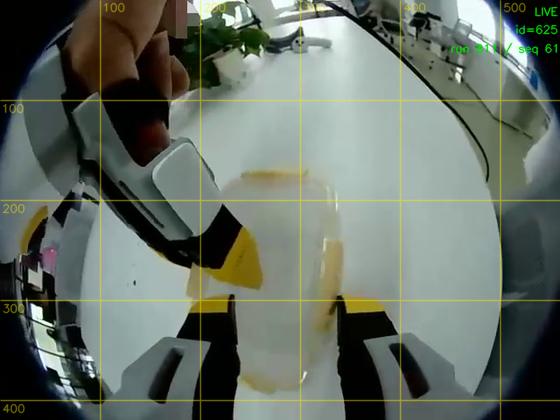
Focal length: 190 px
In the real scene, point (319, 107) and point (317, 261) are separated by twenty-five centimetres, point to point.
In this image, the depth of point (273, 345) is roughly sixteen centimetres.
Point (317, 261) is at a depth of eighteen centimetres.
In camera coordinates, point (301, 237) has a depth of twenty centimetres.
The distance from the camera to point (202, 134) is thirty-six centimetres.
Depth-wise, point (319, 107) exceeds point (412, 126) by seven centimetres.
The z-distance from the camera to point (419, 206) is seventeen centimetres.
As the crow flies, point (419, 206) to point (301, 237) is fourteen centimetres.
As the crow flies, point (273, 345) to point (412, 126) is thirty-five centimetres.
